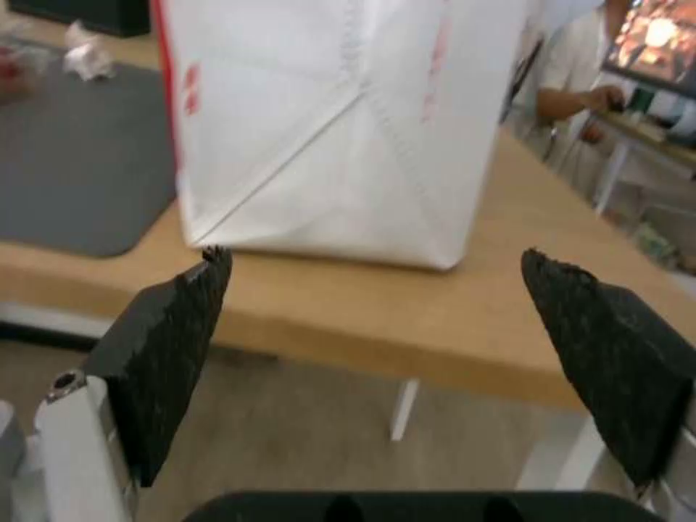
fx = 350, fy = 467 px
pixel column 576, row 151 camera range:
166.5 centimeters
pixel column 657, row 67 depth from viewpoint:
99.7 centimeters
pixel column 576, row 151 → pixel column 61, row 407 length:
199.5 centimeters
pixel column 665, row 137 camera depth:
104.4 centimeters
Euclidean pixel column 488, row 363–pixel column 293, row 412:
102.0 centimeters
depth at pixel column 61, row 407:
6.6 centimeters
depth at pixel column 488, row 363:
23.4 centimeters
